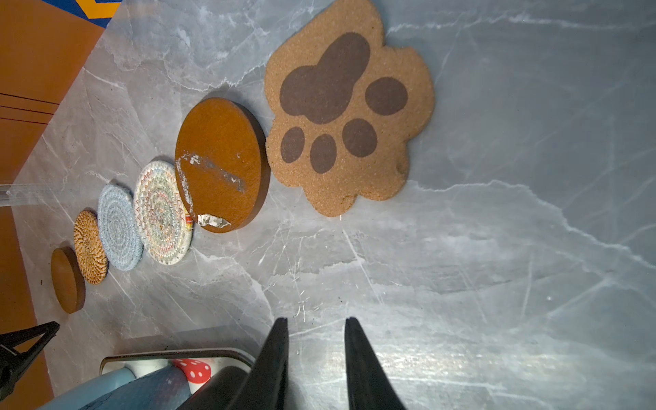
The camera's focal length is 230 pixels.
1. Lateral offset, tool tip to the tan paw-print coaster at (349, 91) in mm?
right by 20 mm
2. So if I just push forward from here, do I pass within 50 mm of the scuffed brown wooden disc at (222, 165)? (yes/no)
no
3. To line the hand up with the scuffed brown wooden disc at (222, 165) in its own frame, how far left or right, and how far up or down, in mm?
left by 81 mm; up by 23 mm
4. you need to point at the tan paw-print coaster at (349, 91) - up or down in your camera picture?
up
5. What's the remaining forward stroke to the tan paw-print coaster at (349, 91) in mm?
95 mm
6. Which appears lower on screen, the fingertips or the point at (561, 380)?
the point at (561, 380)
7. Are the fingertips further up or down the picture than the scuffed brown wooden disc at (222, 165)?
down
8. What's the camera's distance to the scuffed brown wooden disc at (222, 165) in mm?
195 mm
